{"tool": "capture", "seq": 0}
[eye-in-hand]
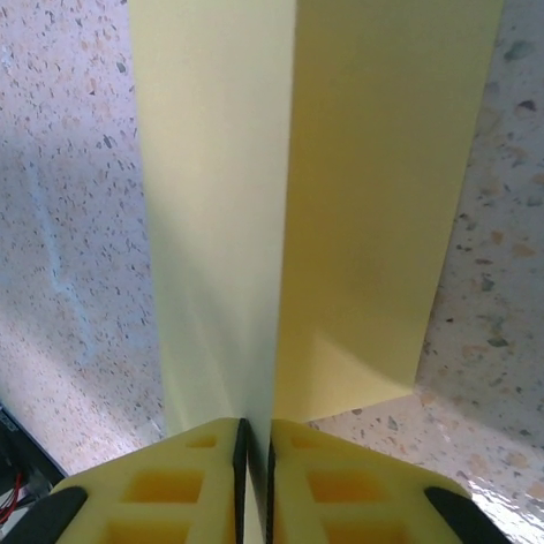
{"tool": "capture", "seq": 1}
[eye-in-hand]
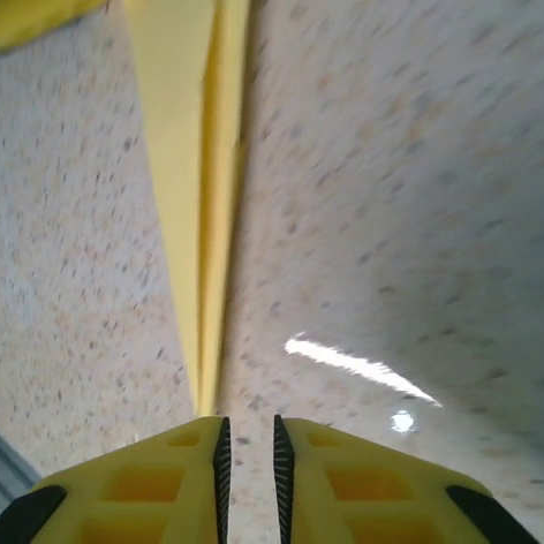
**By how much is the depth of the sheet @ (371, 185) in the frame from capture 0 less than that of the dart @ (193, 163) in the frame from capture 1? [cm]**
6.8

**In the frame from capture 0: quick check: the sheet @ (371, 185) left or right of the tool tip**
right

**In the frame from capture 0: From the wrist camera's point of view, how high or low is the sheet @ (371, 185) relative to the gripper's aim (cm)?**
5.2 up

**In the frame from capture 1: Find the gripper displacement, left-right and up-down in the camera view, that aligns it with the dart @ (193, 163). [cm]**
1.8 to the left / 4.0 up

